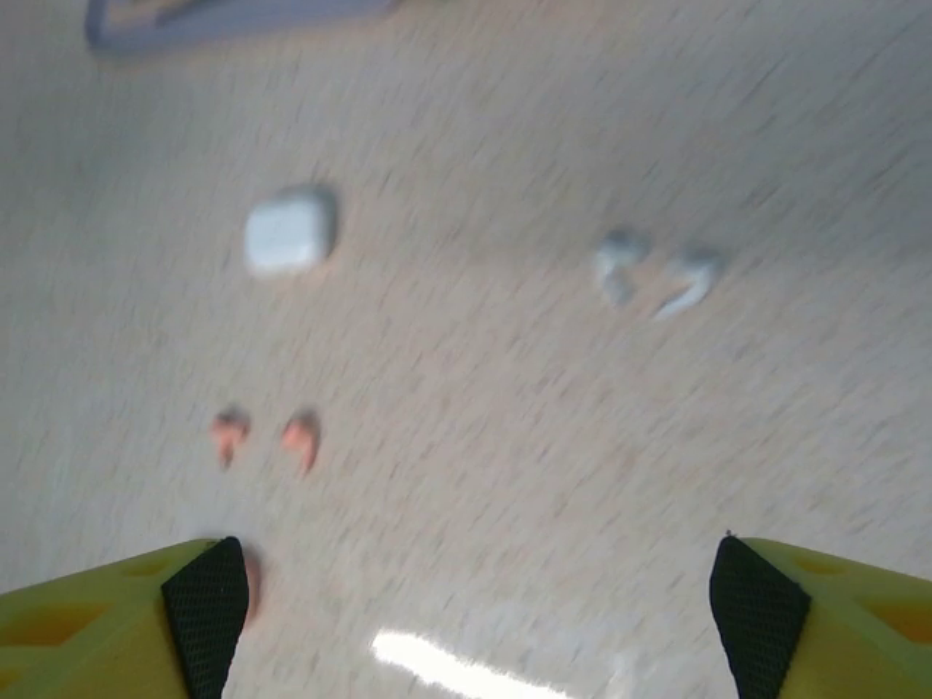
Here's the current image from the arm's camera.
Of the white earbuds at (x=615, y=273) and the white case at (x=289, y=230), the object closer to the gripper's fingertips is the white earbuds.
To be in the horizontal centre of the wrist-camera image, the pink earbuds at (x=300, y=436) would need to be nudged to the right.
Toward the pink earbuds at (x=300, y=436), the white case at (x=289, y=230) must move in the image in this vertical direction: down.
